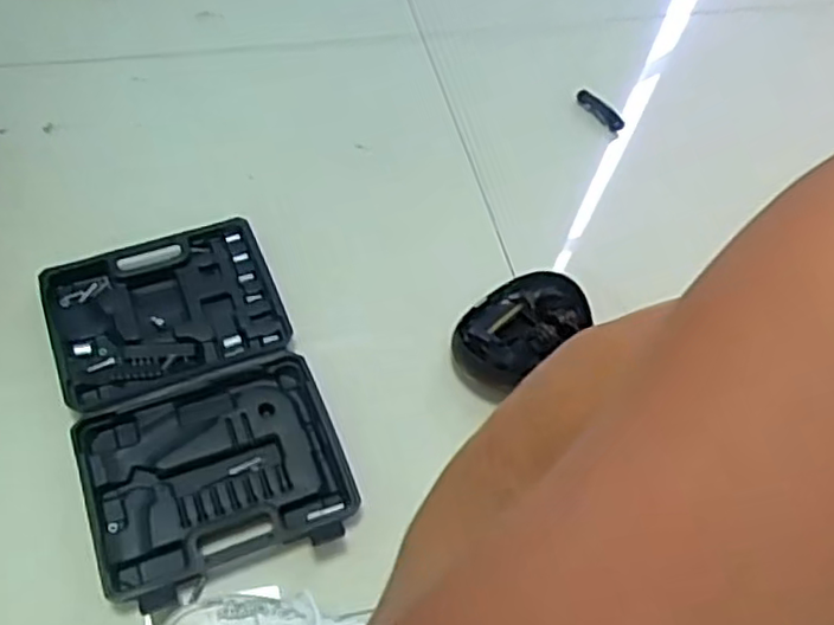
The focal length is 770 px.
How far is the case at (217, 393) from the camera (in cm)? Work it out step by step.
Endpoints: (78, 260), (176, 605)
Actual size ≈ 38.1 cm
Size in the image = √((176 − 78)² + (605 − 260)²) = 359 px
Distance = focal length × actual size / size in the image = 770 × 38.1 / 359 = 81.7 cm
